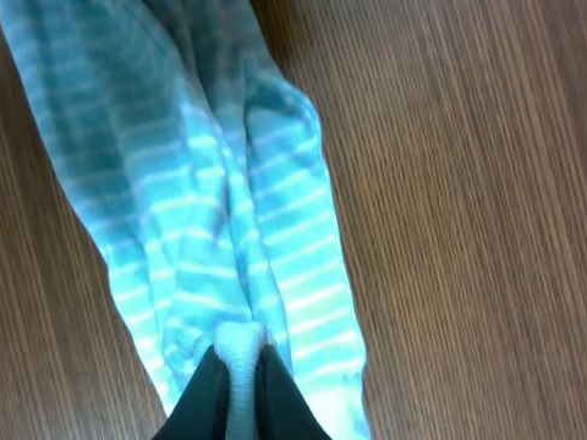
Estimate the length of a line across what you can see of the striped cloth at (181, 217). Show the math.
True size ≈ 9.6 cm
Endpoints: (99, 249), (325, 164)
Apparent size = sqrt((325 - 99)^2 + (249 - 164)^2) = 241 px
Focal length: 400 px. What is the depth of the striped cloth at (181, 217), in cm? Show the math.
Distance = focal length * true size / apparent size = 400 * 9.6 / 241 = 15.9 cm
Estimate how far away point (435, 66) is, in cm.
16.6
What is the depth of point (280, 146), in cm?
15.8
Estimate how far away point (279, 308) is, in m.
0.152
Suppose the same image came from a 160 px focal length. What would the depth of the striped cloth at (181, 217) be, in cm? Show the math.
Distance = focal length * true size / apparent size = 160 * 9.6 / 241 = 6.4 cm
